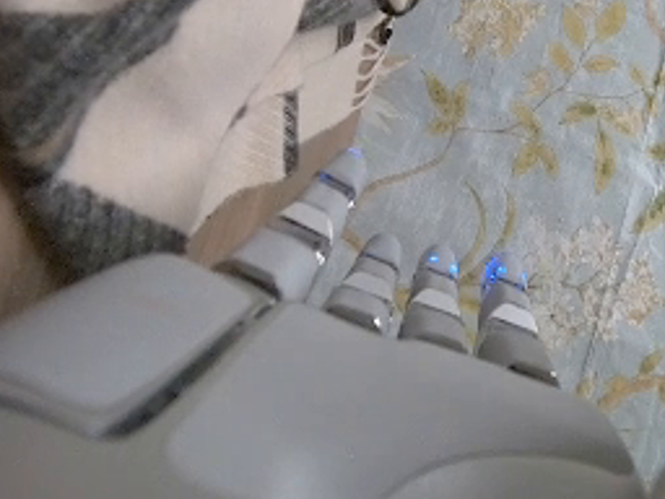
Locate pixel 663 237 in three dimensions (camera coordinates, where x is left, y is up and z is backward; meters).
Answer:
(-0.286, 0.008, -0.449)

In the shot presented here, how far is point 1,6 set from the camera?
13.6cm

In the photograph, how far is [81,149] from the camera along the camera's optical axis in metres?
0.163

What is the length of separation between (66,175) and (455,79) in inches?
15.32

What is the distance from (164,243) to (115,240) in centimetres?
1.8

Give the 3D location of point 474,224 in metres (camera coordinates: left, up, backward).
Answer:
(-0.123, 0.020, -0.486)

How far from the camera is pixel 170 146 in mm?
187

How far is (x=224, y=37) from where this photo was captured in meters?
0.184

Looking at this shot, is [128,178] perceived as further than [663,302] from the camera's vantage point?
No

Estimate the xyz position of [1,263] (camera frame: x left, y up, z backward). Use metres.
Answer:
(0.078, -0.002, -0.171)

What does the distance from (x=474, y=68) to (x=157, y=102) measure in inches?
14.72

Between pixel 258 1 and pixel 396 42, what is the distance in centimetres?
33.8

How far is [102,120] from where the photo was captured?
0.532 feet

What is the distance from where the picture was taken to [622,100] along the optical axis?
45.8cm

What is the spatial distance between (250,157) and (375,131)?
0.260 metres

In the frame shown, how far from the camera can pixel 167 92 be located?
176 millimetres

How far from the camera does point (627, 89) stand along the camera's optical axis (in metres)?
0.457

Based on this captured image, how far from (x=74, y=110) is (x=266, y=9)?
7.1cm

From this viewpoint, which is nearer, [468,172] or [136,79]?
[136,79]

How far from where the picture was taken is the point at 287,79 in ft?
0.872

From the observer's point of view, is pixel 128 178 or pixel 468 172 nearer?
pixel 128 178
